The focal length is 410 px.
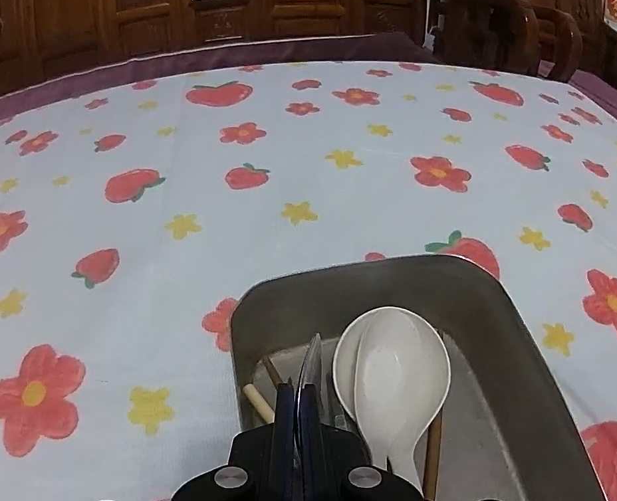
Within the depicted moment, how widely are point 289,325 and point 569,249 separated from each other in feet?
0.771

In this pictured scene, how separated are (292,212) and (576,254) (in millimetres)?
223

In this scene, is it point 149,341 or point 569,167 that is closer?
point 149,341

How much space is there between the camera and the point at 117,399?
7.19 inches

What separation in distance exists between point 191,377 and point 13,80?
4.222ft

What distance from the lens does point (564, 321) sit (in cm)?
22.5

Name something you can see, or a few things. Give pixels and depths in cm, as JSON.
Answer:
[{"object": "metal tray", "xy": [517, 349], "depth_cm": 15.9}]

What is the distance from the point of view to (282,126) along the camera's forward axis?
39.1 cm

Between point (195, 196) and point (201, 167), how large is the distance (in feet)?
0.138

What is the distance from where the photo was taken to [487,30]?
754 mm

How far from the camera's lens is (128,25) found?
3.169 ft

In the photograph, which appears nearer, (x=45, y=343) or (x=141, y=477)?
(x=141, y=477)

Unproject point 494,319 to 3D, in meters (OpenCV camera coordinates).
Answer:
(0.087, 0.030, 0.176)

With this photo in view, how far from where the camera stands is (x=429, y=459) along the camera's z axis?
0.530ft

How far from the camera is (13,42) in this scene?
0.890 m

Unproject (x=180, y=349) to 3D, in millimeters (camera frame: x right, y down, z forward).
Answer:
(-69, 52, 207)

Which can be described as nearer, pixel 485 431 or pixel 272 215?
pixel 485 431

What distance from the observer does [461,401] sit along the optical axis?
0.608 ft
